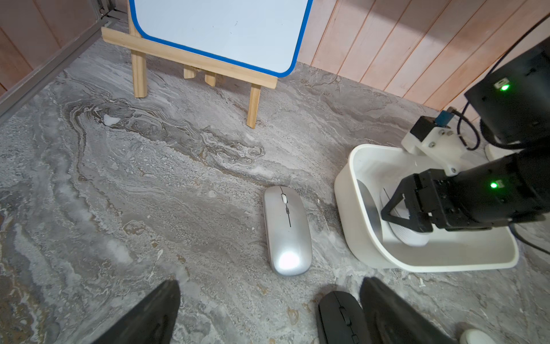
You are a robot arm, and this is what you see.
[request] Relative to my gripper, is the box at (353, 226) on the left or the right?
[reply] right
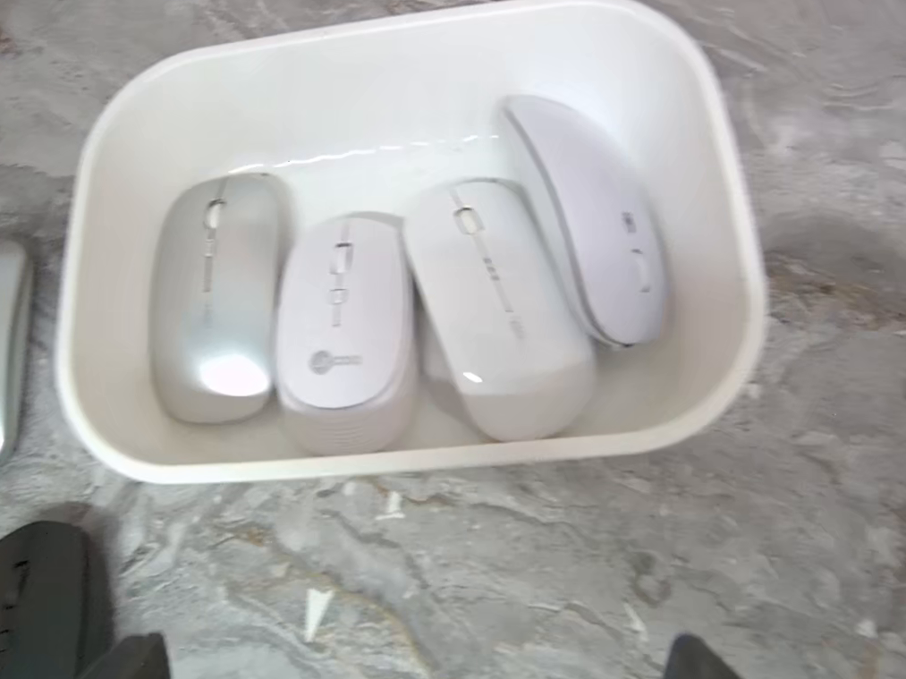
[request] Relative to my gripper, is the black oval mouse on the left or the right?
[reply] left
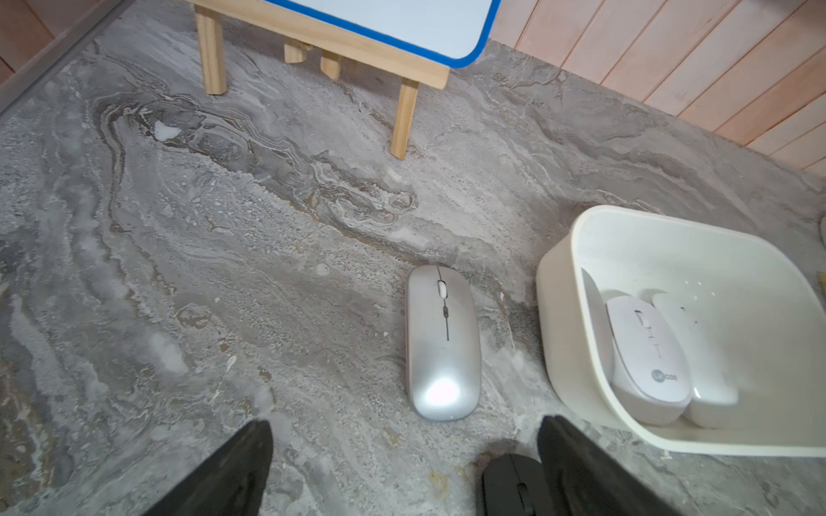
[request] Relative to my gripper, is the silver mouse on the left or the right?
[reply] right
